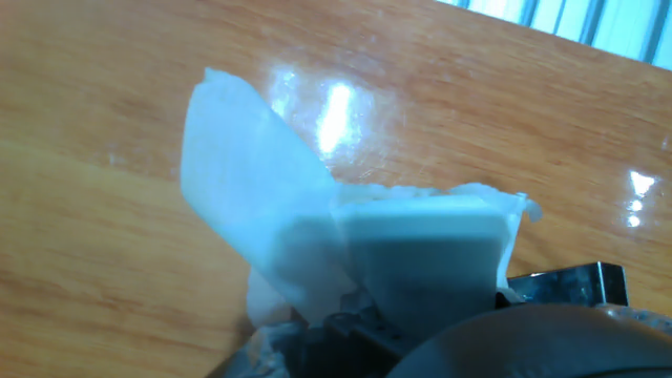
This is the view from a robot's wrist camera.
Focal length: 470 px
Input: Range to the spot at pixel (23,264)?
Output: The distance between the lens and the spot at pixel (23,264) is 12.3 in.
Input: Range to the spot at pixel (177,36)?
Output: The distance between the lens and the spot at pixel (177,36) is 12.3 in.
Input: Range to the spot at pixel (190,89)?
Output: The distance between the lens and the spot at pixel (190,89) is 12.3 in.
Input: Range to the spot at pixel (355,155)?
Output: The distance between the lens and the spot at pixel (355,155) is 12.6 in.
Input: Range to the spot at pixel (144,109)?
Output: The distance between the lens and the spot at pixel (144,109) is 12.3 in.
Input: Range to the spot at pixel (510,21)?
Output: The distance between the lens and the spot at pixel (510,21) is 12.7 in.
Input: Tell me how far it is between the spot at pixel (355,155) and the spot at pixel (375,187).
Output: Taking depth into account, the spot at pixel (355,155) and the spot at pixel (375,187) are 1.0 in apart.
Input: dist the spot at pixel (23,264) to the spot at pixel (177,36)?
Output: The real-world distance between the spot at pixel (23,264) and the spot at pixel (177,36) is approximately 7.1 in.
